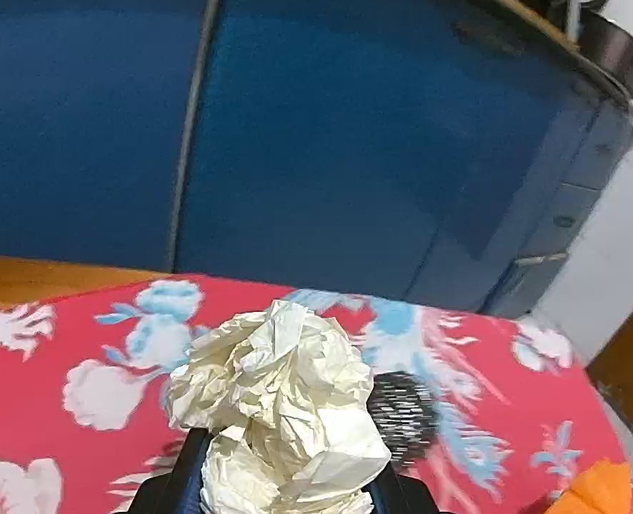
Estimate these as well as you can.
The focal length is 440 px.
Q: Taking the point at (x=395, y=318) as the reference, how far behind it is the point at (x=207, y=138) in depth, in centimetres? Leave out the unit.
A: 15.7
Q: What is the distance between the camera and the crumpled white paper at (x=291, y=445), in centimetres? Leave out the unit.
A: 8.7
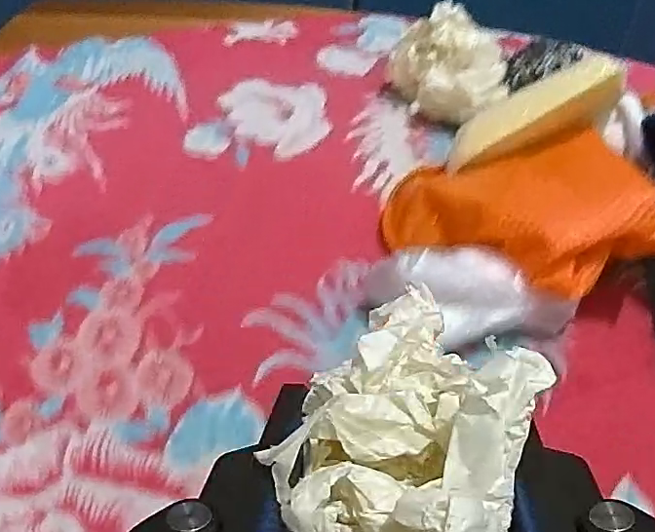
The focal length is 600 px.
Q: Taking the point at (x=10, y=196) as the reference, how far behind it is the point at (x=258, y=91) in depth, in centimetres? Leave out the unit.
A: 7.5
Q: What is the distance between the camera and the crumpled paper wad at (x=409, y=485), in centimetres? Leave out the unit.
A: 9.0
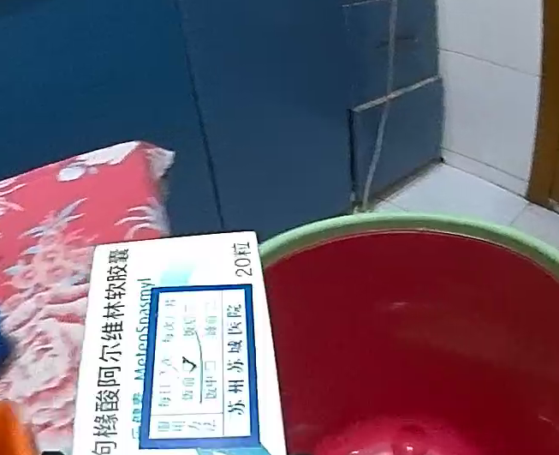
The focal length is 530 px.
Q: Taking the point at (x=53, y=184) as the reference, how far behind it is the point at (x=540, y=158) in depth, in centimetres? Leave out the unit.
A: 84.9
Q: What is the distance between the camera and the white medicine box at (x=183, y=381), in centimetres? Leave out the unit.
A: 11.9
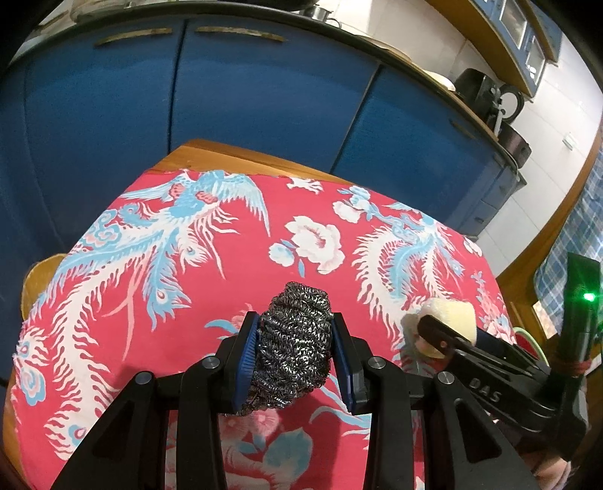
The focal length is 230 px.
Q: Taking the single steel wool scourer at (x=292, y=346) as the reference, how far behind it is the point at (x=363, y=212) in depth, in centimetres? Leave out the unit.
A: 19.5
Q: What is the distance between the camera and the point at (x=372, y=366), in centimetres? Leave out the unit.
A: 7.3
